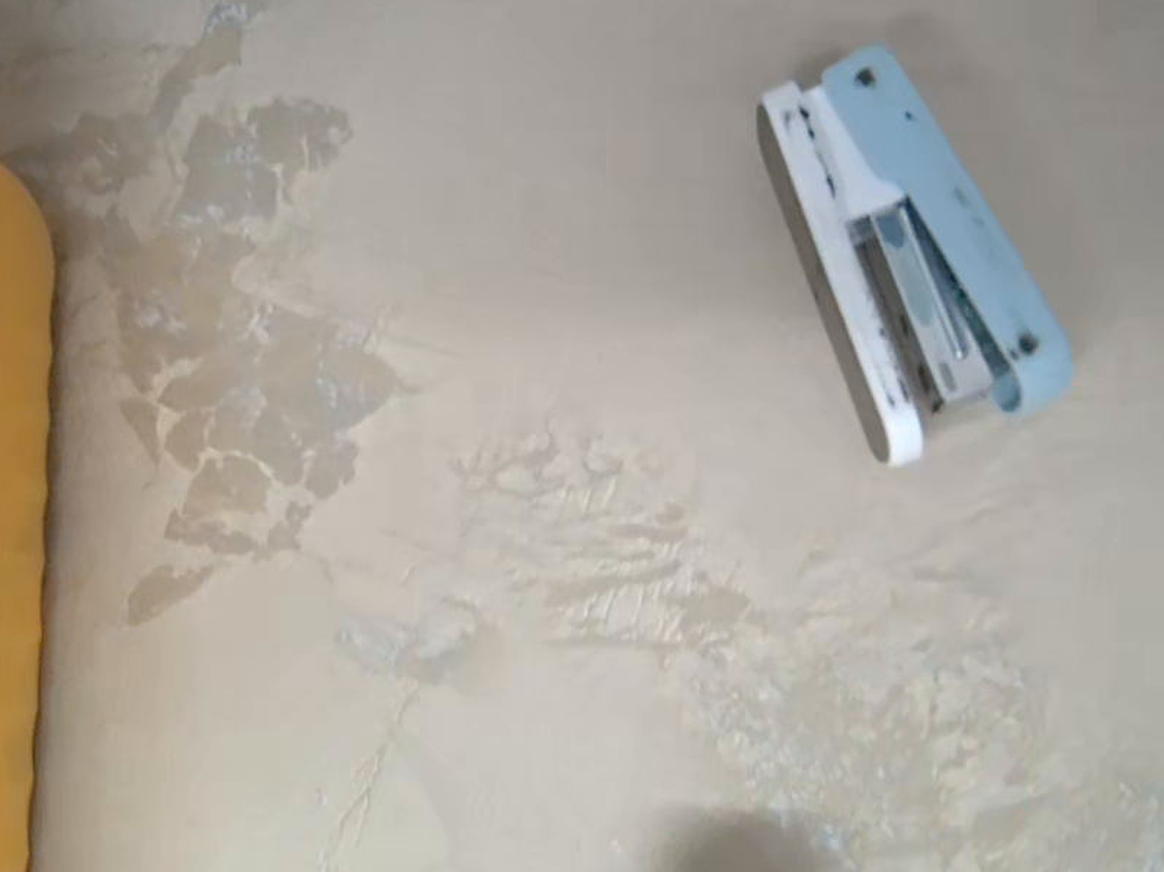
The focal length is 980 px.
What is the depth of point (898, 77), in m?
0.265
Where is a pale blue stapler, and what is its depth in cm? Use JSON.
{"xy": [942, 323], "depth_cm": 26.1}
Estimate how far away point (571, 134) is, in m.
0.313
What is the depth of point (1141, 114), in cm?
27.8
